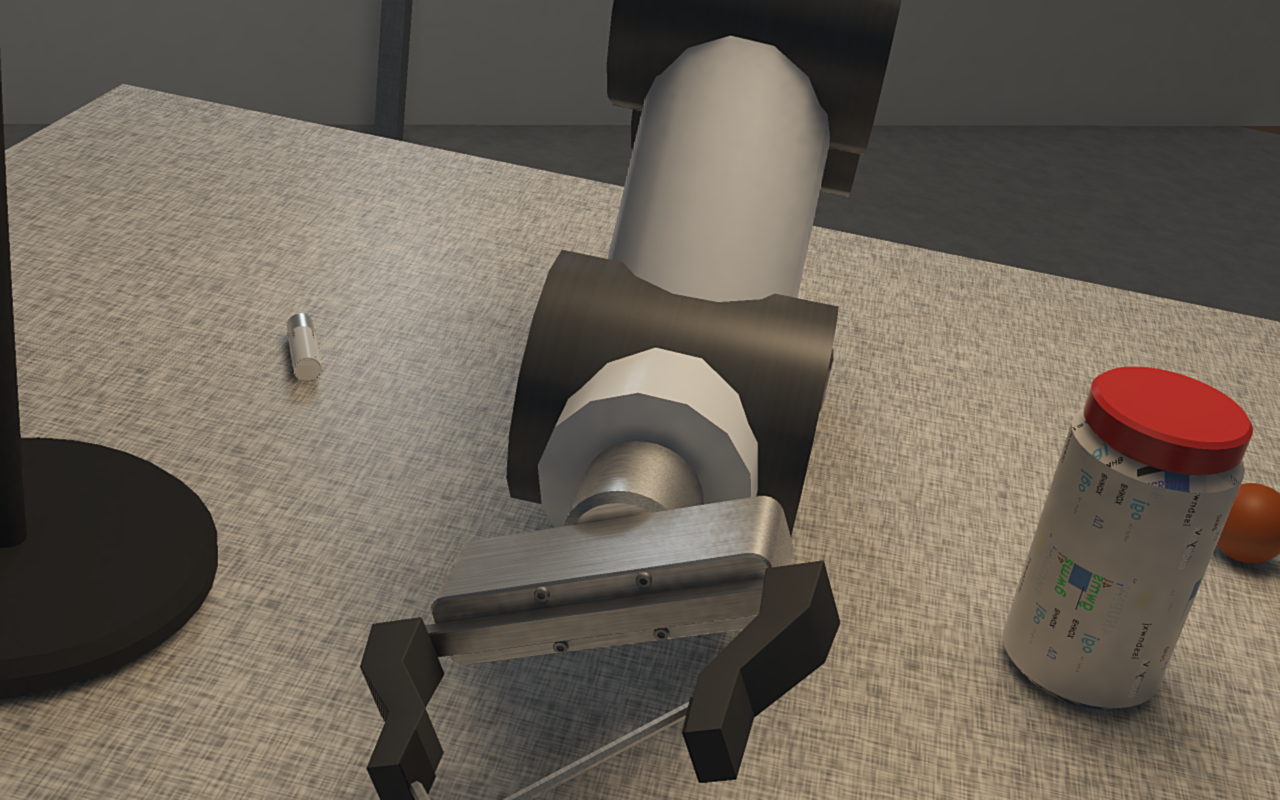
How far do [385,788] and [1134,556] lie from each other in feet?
1.04

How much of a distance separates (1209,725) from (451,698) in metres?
0.32

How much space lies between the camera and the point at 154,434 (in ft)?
2.34

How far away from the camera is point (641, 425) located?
0.53m

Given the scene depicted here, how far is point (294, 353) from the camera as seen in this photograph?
776 millimetres

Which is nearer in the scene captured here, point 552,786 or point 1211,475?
point 552,786

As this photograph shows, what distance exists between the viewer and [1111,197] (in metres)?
4.14

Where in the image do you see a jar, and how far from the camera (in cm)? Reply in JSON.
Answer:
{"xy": [1126, 536], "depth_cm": 58.7}

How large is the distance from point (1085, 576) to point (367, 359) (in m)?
0.39

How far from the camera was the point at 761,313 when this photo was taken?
56.6 cm

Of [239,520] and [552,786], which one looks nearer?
[552,786]

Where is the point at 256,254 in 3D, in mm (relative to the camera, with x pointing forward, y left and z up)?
(897, 229, 87)

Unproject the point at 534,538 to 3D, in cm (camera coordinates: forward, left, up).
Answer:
(50.0, 3.5, -4.6)

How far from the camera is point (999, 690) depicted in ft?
2.08

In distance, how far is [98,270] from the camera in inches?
33.45

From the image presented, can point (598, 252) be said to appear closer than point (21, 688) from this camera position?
No

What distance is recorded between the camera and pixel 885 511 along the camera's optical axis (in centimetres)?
74.6

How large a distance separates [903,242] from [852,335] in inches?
109.32
